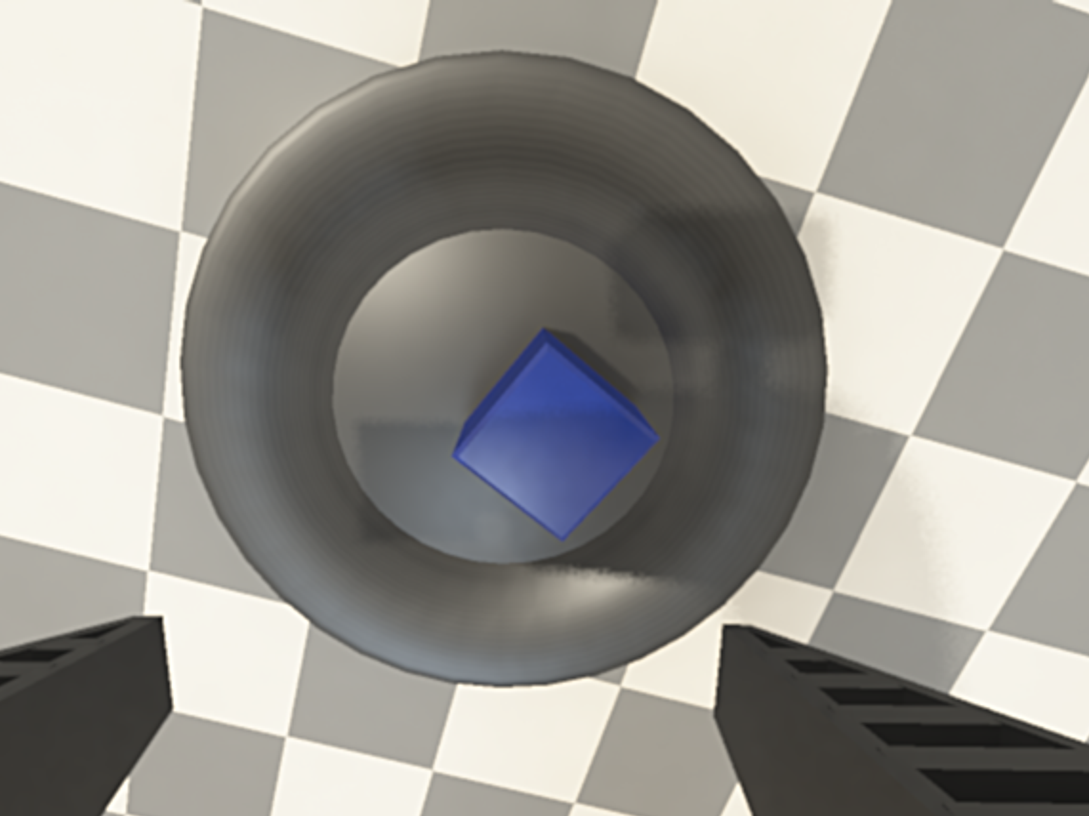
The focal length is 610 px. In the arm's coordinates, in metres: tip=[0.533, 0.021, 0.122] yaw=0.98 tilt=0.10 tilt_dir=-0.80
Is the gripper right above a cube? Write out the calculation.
Cube: at (554, 437)
Spot straight below the gripper: (484, 465)
Error right in the image ≈ 0.019 m
Error up in the image ≈ 0.020 m
Image right, in the arm's axes = (cos(yaw), sin(yaw)) = (cos(0.98), sin(0.98)) = (0.557, 0.830)
Image up, in the arm's axes = (-sin(yaw), cos(yaw)) = (-0.830, 0.557)
Move = error right × image right + error up × image up = 0.019 × (0.557, 0.830) + 0.020 × (-0.830, 0.557) = (-0.006, 0.027) m
Goal = tip + move = (0.533, 0.021) + (-0.006, 0.027) = (0.527, 0.048) m
Length of the move = √((-0.006)² + 0.027²) = 0.028 m
Lined up (within 0.02 m)? 0.028 ≥ 0.02, so no
